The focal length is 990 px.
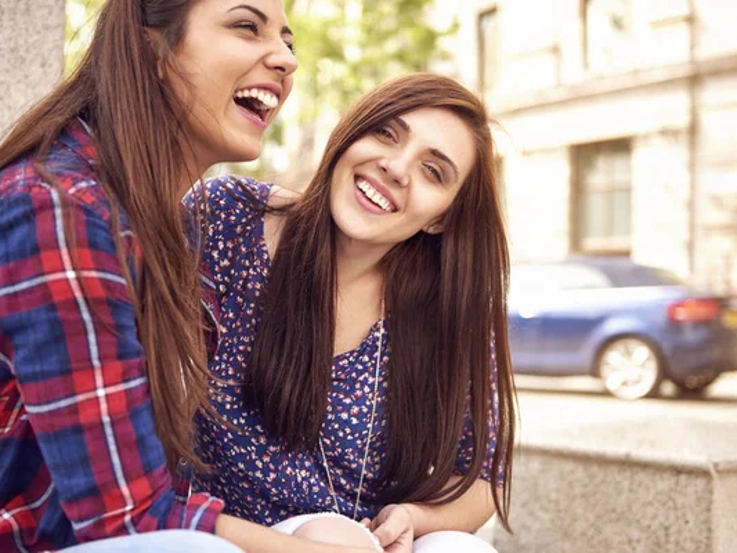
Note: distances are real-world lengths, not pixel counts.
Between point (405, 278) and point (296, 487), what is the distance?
66 cm

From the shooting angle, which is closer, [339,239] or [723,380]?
[339,239]

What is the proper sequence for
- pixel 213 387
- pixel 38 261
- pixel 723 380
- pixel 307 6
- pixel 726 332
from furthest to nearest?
pixel 307 6, pixel 723 380, pixel 726 332, pixel 213 387, pixel 38 261

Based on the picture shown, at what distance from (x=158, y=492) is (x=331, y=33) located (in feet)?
53.7

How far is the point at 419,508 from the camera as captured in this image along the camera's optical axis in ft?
7.90

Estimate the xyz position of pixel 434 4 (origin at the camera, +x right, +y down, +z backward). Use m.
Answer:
(1.20, -4.90, -17.80)

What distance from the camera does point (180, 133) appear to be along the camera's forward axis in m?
1.82

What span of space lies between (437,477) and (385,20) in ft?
51.5

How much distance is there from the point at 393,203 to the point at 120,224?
3.41 feet

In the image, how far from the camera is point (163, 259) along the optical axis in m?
1.66

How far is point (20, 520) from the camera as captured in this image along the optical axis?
63.8 inches

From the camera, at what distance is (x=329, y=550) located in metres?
1.81

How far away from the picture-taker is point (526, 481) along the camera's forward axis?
3.36 metres

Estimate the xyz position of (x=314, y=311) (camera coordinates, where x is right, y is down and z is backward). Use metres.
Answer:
(-0.13, 0.09, -2.46)

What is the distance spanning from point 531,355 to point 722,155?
28.3 ft

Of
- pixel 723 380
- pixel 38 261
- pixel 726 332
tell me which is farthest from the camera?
pixel 723 380

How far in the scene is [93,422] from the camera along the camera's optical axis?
59.7 inches

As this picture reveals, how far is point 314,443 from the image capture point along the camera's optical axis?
2381mm

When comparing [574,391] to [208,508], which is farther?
[574,391]

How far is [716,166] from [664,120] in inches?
60.6

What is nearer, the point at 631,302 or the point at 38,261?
the point at 38,261

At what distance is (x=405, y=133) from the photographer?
2.55 meters

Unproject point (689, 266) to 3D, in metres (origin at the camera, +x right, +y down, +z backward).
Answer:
(6.02, -0.19, -18.46)
